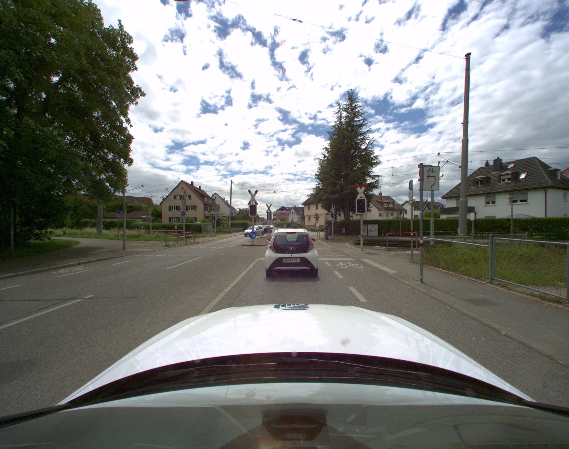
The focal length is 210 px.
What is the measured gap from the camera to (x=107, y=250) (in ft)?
43.6

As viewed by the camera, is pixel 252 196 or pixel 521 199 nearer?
pixel 252 196

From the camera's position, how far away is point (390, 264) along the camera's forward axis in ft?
26.6

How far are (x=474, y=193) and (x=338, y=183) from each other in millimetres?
22899

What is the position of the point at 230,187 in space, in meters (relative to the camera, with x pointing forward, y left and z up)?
(39.87, 10.84, 6.66)

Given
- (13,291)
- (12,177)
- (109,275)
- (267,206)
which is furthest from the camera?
(267,206)

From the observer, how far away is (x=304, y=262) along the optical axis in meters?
6.10

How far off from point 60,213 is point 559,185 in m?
48.5

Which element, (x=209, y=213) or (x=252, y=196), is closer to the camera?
(x=252, y=196)

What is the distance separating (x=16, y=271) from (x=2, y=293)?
11.0 feet

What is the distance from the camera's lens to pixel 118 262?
9.68 m

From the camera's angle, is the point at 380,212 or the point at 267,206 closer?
the point at 267,206

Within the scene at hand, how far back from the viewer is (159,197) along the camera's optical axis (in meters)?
69.8

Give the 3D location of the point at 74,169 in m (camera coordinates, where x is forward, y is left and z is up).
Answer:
(9.53, 9.58, 2.37)

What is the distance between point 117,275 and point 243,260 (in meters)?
4.36

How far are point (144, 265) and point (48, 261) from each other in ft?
14.8

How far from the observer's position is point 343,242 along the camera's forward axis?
70.1 ft

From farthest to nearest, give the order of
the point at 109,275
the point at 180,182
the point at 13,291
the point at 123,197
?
the point at 180,182
the point at 123,197
the point at 109,275
the point at 13,291

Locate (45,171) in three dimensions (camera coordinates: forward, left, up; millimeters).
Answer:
(8896, 10160, 2124)

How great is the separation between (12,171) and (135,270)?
21.5 feet

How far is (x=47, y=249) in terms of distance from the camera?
12.1m

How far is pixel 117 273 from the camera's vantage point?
7366 mm

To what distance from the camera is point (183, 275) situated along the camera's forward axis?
6782mm
